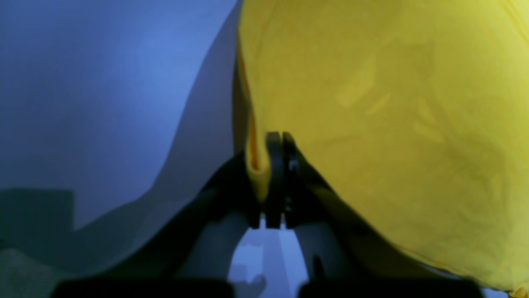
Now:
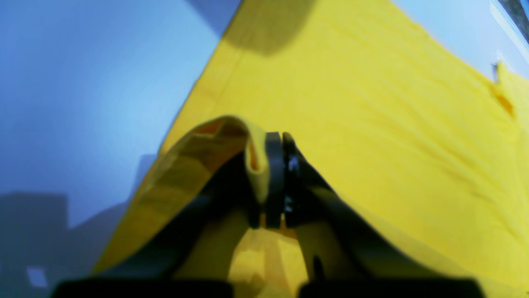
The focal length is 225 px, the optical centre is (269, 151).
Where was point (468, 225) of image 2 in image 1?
out of view
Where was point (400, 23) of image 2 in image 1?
out of view
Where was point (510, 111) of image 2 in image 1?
out of view
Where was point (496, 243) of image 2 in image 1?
out of view
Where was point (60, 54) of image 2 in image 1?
out of view
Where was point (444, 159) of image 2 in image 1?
out of view
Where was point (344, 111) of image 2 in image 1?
out of view
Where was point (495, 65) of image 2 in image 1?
out of view
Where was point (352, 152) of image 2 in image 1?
out of view
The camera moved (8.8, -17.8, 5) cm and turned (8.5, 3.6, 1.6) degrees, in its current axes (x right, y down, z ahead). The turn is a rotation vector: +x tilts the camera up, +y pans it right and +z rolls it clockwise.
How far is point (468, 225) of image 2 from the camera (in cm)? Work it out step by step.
Match in image 1: out of view, so can't triangulate
Depth by eye ~ 25.3 cm
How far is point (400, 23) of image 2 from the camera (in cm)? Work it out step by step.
Match in image 1: out of view, so can't triangulate
Depth by eye ~ 29.1 cm
